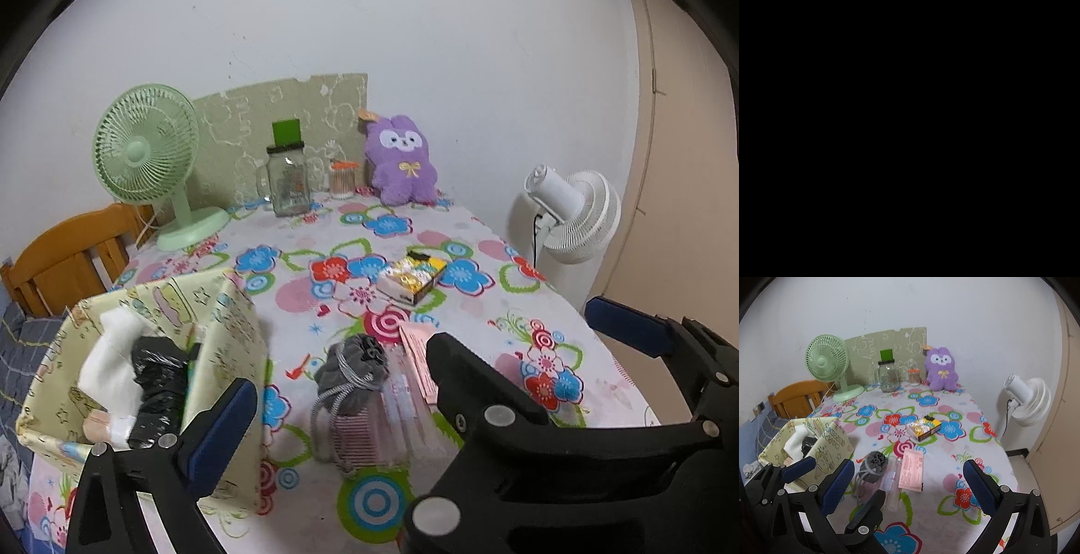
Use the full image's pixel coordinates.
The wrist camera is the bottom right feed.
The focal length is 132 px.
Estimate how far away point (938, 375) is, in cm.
50.4
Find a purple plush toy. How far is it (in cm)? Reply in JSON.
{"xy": [941, 370], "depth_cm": 50.1}
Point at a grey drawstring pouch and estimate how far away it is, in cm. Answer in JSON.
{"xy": [873, 465], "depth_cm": 20.2}
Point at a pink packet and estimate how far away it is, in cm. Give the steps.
Pixel: (911, 471)
Endpoints: (900, 468), (923, 471)
Span in the image = √((923 - 900)² + (471 - 468)²) = 23 px
Real span ≈ 4.0 cm
Distance = focal length × real span / span in the image = 132 × 4.0 / 23 = 23.0 cm
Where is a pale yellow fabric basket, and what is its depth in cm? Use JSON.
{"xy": [832, 441], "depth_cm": 21.5}
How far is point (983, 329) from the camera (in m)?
0.453
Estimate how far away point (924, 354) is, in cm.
58.1
